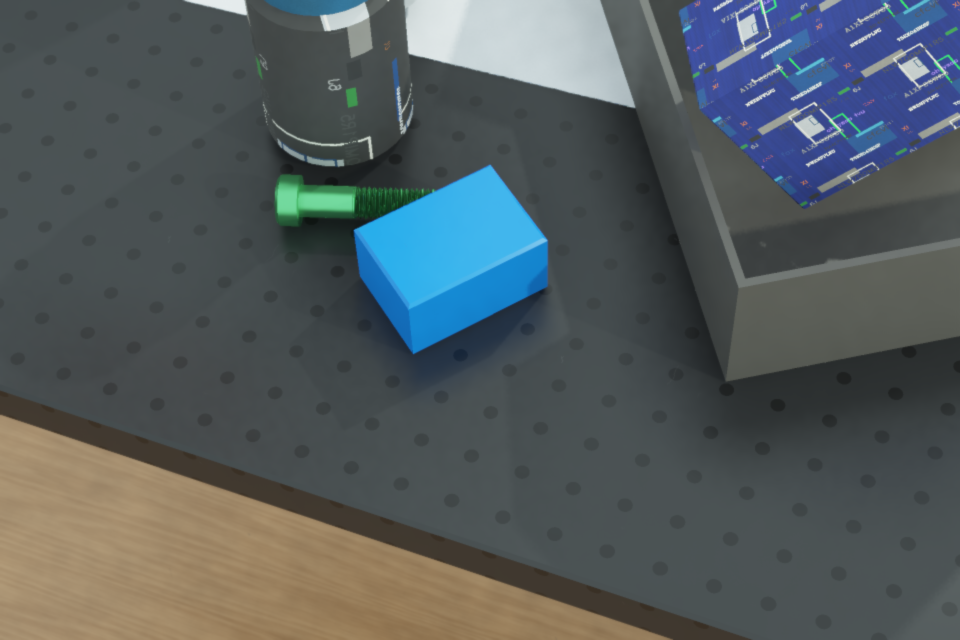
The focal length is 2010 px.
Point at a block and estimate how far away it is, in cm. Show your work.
Location: (452, 258)
Opposite edges: (374, 296), (530, 218)
Size in the image = √((530 - 374)² + (296 - 218)²) = 174 px
Real size ≈ 8.2 cm
Depth = focal length × real size / size in the image = 2010 × 8.2 / 174 = 94.7 cm
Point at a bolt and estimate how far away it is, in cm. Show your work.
Location: (336, 201)
Opposite edges: (275, 199), (403, 206)
Size in the image = √((403 - 275)² + (206 - 199)²) = 128 px
Real size ≈ 6.1 cm
Depth = focal length × real size / size in the image = 2010 × 6.1 / 128 = 95.8 cm
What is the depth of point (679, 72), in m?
1.02
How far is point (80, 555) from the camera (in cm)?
174.0
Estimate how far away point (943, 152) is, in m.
0.98
